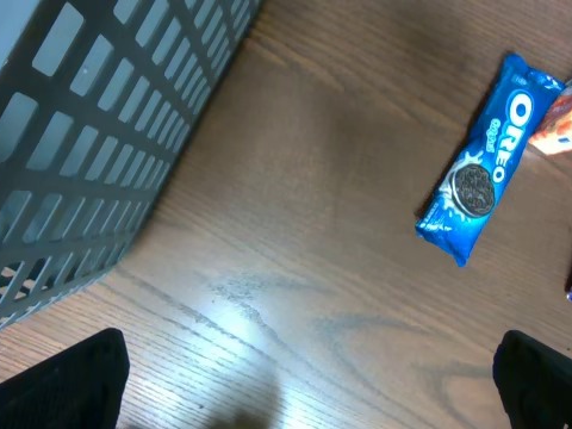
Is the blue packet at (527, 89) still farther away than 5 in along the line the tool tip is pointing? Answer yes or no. Yes
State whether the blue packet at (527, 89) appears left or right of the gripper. Right
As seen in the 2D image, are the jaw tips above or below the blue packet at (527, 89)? Below
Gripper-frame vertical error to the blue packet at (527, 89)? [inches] 0.8 in up
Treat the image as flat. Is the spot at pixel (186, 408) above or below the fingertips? Below
